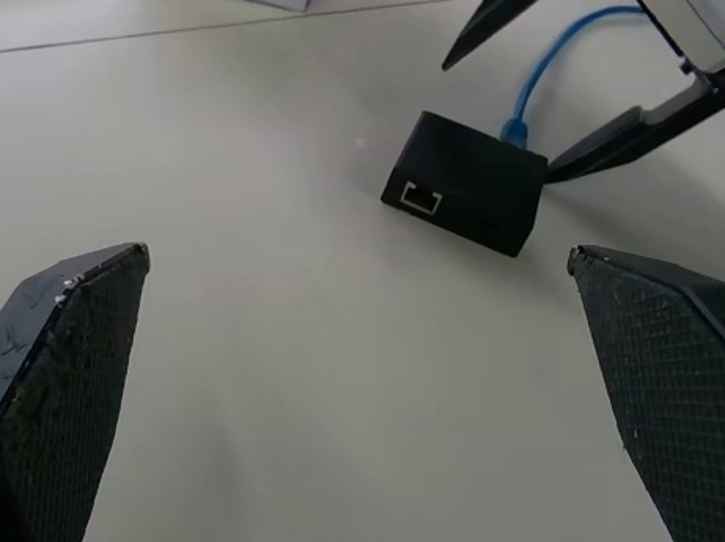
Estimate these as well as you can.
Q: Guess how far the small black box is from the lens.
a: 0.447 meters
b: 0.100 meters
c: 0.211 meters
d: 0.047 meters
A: c
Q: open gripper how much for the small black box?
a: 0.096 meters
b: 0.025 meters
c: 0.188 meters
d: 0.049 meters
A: d
